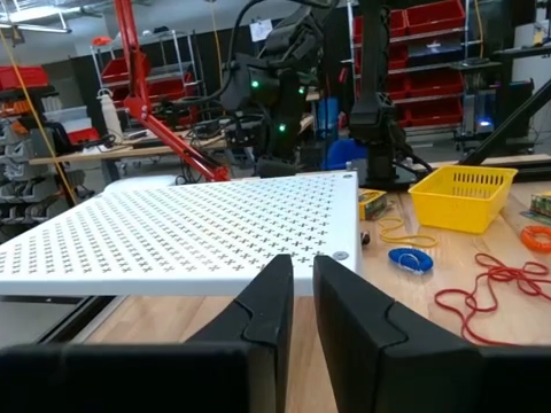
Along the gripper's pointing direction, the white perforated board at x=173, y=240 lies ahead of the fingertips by 175 mm.
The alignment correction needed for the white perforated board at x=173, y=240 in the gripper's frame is 88 mm left and 69 mm down.
